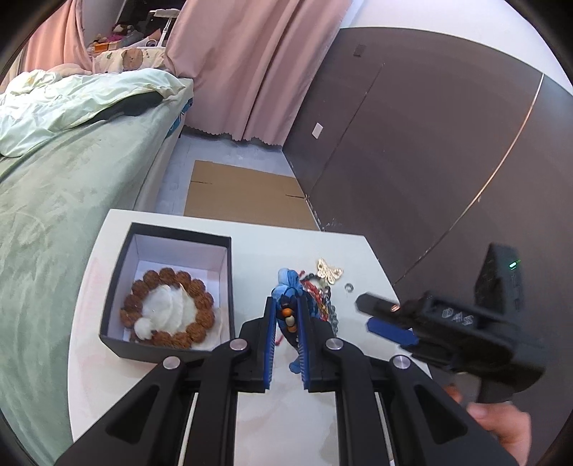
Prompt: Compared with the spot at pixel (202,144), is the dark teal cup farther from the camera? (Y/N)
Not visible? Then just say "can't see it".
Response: can't see it

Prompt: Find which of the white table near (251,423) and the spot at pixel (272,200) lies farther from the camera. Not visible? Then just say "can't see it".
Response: The spot at pixel (272,200).

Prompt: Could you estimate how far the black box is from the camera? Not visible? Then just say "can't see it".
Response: 0.145 metres.

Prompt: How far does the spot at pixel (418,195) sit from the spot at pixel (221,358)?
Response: 0.777 metres.

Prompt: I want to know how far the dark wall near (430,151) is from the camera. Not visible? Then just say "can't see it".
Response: 0.587 metres.

